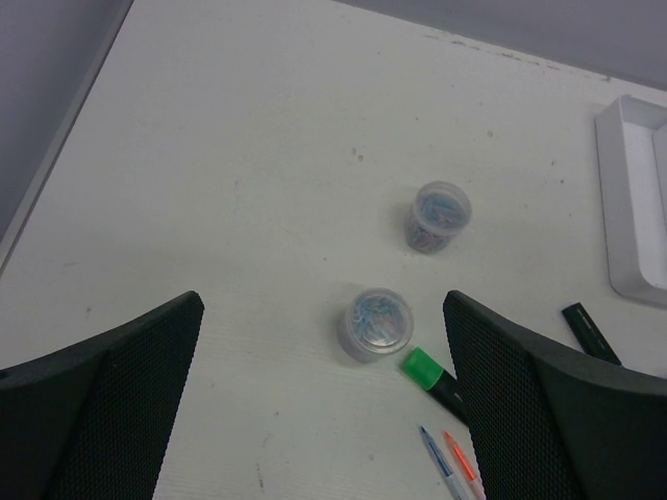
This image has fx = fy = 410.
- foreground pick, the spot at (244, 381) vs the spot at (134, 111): The spot at (244, 381).
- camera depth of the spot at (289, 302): 395 millimeters.
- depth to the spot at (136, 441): 99 millimeters.
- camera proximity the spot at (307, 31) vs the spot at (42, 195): The spot at (42, 195).
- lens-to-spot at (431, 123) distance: 503 millimeters.
